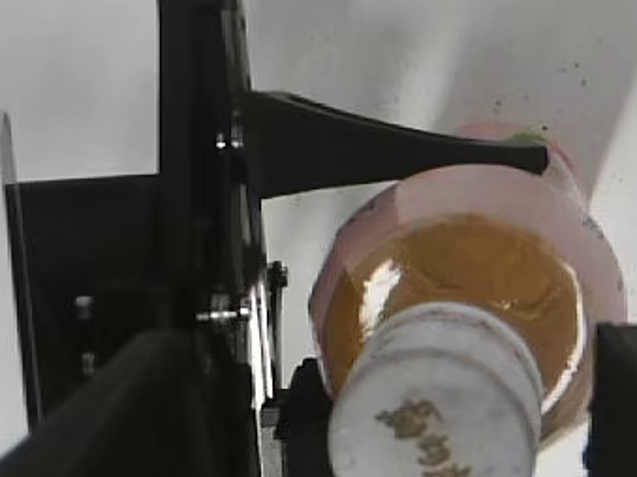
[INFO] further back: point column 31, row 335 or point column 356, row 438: Point column 31, row 335.
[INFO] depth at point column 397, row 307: 16.9 centimetres.
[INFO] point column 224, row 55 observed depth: 22.7 centimetres.
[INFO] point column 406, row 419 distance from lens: 13.3 centimetres.
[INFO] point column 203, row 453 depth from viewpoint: 22.6 centimetres.
